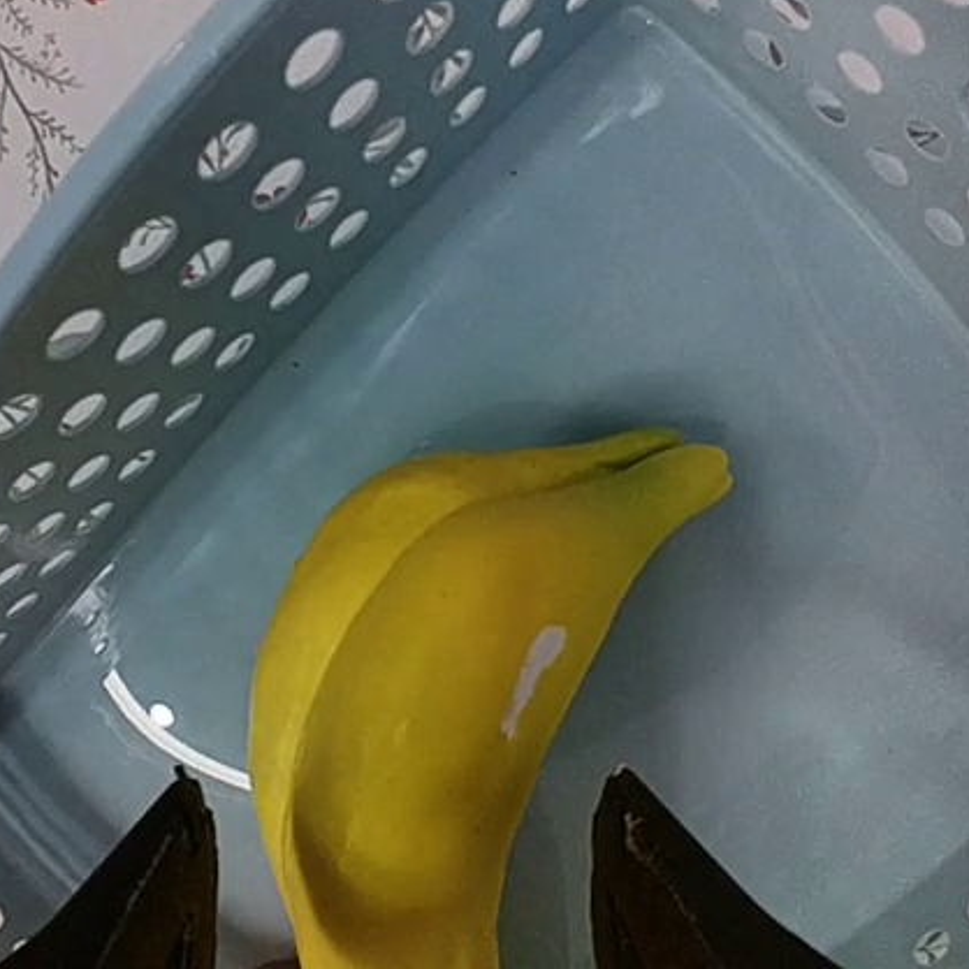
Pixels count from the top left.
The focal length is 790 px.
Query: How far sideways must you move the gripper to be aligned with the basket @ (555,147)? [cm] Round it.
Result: 3 centimetres to the right.
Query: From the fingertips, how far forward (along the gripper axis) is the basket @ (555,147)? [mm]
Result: About 91 millimetres.
